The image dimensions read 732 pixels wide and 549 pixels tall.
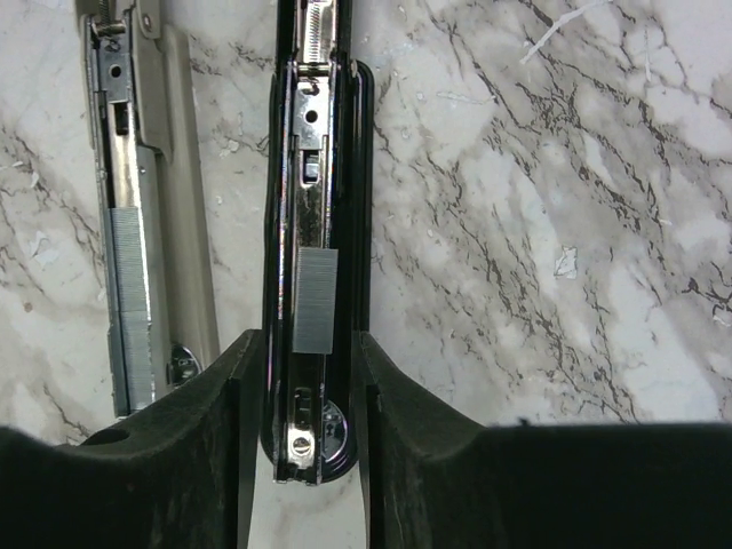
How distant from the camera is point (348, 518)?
199 mm

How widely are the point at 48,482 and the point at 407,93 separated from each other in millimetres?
170

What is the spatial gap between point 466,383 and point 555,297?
4.5 centimetres

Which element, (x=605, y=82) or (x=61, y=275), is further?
(x=61, y=275)

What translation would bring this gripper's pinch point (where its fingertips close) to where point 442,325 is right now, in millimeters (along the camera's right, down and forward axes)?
(45, -1, 40)

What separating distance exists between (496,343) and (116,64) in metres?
0.166

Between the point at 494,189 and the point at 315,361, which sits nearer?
the point at 315,361

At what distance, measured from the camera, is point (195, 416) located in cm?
8.0

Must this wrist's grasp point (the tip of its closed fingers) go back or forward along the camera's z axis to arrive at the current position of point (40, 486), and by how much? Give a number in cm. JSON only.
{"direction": "back", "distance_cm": 11.2}

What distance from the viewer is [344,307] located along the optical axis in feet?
0.554

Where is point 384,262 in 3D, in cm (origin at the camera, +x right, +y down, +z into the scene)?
(0.7, -0.4, 18.7)

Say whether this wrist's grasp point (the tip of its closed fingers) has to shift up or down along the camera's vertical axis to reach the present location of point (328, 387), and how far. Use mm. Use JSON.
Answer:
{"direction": "down", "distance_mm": 19}

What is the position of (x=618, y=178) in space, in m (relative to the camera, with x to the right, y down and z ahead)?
(0.087, -0.033, 0.179)

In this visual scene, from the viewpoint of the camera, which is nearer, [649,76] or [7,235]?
[649,76]

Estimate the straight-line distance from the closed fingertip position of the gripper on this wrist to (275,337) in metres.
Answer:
0.020

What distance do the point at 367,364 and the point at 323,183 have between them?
2.72 inches

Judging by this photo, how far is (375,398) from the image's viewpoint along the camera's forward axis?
92 mm

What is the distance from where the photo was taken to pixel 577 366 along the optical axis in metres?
0.186

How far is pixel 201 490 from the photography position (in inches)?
2.75

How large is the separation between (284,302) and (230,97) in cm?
8.4

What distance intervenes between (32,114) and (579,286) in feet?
0.732

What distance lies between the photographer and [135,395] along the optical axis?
170 mm

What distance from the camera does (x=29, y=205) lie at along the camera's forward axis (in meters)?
0.195

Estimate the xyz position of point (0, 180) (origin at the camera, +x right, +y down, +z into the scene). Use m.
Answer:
(-0.153, -0.040, 0.195)

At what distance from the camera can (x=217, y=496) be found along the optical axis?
8.0cm
